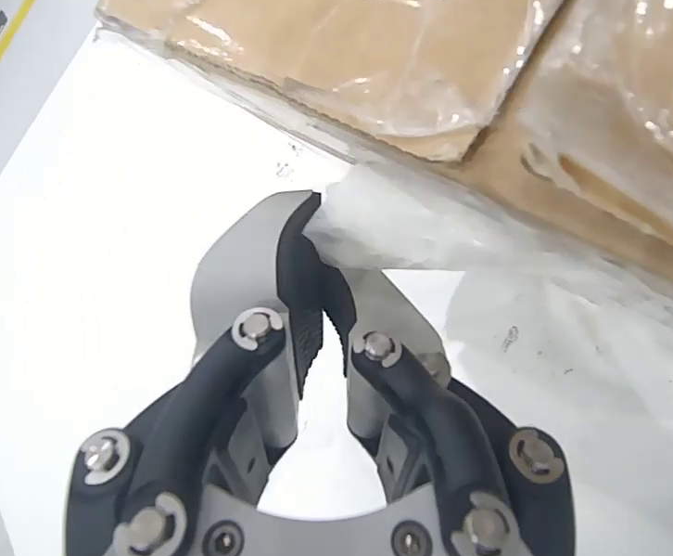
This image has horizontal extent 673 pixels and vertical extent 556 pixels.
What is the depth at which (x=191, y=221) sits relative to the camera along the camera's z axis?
1.025 ft

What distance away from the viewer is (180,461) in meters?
0.071

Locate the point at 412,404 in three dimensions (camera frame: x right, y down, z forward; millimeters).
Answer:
(14, 23, 85)

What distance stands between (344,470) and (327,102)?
0.216 meters

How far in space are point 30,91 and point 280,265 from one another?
194.4 cm

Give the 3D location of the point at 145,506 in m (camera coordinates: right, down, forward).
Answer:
(-0.027, 0.032, 0.064)

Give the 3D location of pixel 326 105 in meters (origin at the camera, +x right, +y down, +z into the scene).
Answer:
(-0.002, -0.034, 0.085)

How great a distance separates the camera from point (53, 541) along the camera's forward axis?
35.6cm

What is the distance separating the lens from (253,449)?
0.298ft

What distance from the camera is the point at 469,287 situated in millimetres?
225

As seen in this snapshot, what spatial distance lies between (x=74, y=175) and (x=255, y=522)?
40.7 cm

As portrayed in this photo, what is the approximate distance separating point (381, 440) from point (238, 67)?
3.45 inches

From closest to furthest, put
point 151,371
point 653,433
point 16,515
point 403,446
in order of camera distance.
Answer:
point 403,446, point 653,433, point 151,371, point 16,515

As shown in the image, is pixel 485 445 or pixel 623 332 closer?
pixel 485 445

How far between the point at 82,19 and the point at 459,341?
1799mm

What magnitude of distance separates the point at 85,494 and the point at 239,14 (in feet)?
0.328

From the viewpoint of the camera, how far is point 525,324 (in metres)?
0.213

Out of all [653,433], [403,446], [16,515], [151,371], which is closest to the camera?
[403,446]

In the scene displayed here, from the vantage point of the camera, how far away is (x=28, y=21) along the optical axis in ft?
5.193

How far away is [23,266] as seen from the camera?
0.406 metres

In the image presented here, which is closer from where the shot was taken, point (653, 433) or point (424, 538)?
point (424, 538)

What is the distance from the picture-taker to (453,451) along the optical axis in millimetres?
75

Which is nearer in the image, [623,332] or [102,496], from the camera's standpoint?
[102,496]
